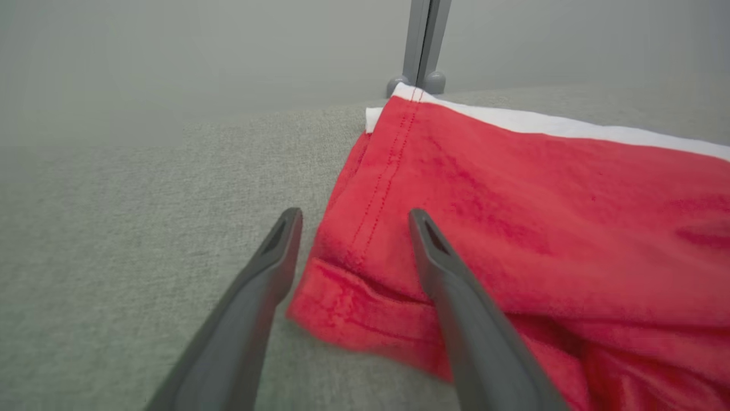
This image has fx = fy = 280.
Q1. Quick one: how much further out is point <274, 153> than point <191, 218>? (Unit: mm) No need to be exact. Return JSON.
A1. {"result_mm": 34}

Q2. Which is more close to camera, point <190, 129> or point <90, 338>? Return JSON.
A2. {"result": "point <90, 338>"}

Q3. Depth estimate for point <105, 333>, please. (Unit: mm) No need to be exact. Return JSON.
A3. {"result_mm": 94}

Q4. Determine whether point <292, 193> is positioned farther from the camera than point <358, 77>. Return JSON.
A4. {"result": false}

